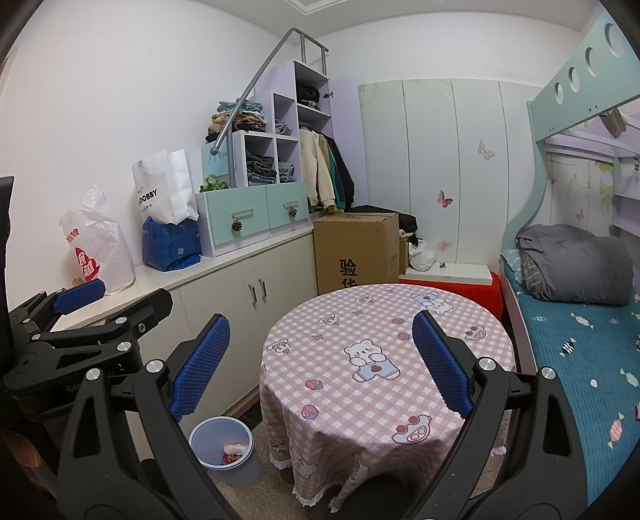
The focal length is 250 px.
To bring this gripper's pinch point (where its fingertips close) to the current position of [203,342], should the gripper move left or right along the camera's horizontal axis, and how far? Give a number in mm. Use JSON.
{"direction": "left", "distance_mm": 48}

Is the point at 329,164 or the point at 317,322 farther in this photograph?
the point at 329,164

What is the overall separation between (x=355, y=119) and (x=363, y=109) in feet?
0.44

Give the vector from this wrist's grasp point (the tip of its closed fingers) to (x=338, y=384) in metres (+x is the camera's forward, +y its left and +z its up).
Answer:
(0.260, -0.029, -0.210)

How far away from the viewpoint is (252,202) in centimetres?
121.3

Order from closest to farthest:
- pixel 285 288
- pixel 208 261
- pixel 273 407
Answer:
pixel 273 407, pixel 208 261, pixel 285 288

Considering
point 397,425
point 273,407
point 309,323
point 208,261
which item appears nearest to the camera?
point 397,425

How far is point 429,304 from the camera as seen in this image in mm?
631

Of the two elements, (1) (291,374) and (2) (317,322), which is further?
(2) (317,322)

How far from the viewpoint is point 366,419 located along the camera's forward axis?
30.5 centimetres

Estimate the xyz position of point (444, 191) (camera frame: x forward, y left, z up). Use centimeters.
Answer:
(169.5, -95.0, 42.5)

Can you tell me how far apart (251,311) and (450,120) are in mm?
1878

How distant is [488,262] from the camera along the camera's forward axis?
1628 millimetres

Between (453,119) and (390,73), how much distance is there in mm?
658

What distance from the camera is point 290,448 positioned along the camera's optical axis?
13.81 inches

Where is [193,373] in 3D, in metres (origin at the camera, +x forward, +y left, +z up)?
(0.073, 0.047, -0.047)

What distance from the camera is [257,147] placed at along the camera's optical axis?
4.452ft

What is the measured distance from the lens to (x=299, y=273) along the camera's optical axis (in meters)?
1.44

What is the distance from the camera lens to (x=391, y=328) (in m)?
0.55

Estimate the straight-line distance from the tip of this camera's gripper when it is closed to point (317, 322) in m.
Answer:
0.51

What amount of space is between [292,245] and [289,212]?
22.0 centimetres

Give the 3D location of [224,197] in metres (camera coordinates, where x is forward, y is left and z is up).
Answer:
(1.061, 0.447, 0.225)

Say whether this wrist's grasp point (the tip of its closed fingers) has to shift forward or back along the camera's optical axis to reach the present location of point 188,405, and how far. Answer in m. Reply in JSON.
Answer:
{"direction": "back", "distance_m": 0.066}

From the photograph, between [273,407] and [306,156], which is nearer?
[273,407]

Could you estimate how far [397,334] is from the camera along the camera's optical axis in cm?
51.9

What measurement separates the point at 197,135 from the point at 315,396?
146.9 cm

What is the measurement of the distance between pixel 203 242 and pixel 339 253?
765 mm
